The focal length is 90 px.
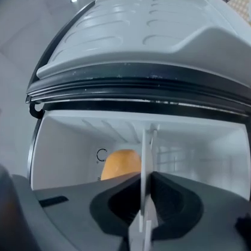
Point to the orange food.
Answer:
(120, 164)

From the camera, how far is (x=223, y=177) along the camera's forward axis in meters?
0.10

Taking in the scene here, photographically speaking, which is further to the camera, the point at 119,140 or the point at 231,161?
the point at 119,140

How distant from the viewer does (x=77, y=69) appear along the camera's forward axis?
10.5 cm

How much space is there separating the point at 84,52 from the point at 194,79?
0.464 ft

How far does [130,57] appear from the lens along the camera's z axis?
93 mm

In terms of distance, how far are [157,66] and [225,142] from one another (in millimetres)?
203

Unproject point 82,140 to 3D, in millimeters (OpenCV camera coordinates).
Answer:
(-135, 47, 280)

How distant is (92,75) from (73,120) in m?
0.11

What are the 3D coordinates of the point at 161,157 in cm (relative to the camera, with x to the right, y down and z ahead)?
(11.5, 10.9, 27.1)

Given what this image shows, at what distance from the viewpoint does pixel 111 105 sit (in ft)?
0.43

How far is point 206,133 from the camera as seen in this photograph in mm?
129

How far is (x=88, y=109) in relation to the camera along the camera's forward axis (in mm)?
147

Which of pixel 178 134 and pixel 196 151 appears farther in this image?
pixel 196 151

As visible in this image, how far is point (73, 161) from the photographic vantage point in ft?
0.81

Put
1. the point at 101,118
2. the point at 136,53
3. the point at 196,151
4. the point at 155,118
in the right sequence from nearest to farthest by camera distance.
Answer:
the point at 136,53
the point at 155,118
the point at 101,118
the point at 196,151

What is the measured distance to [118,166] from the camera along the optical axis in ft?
0.41

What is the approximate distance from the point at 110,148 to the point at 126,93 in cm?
25.5
